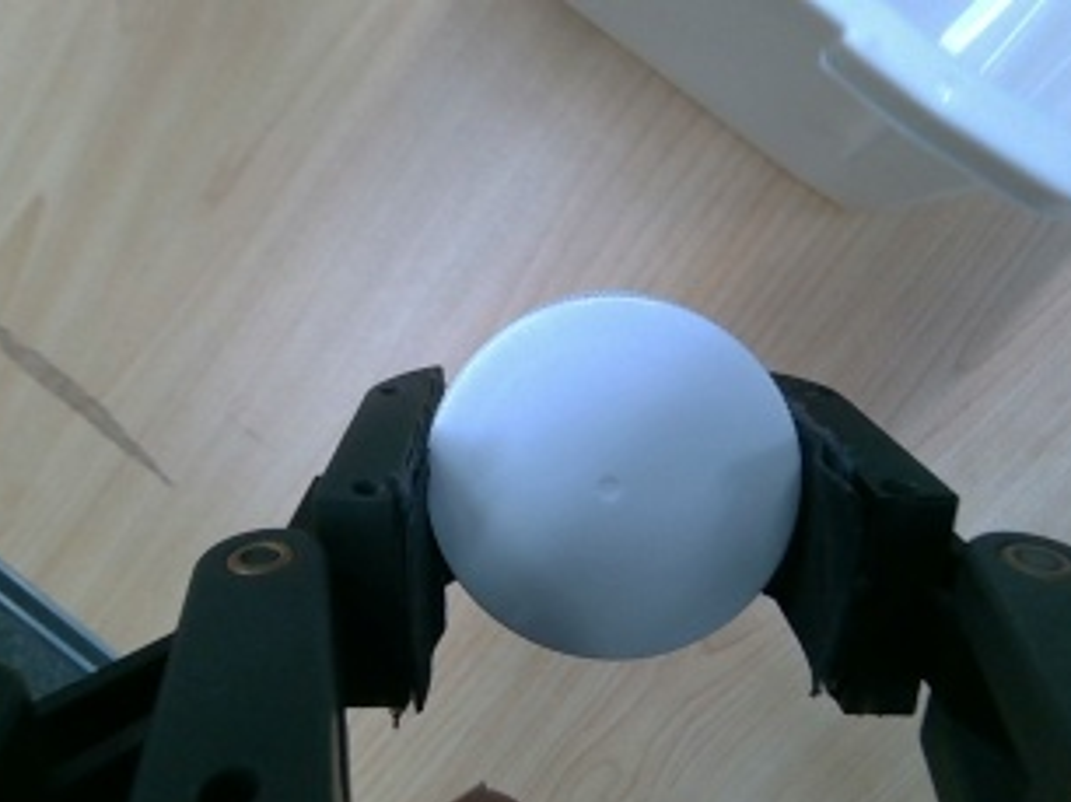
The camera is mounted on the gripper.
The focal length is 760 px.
narrower than 0.02 m, the small white disc at <617, 446>? Write 1 for yes and 0 for no.

0

Checking: how far is the small white disc at <617, 446> from my camera right now in meters?

Roughly 0.088 m

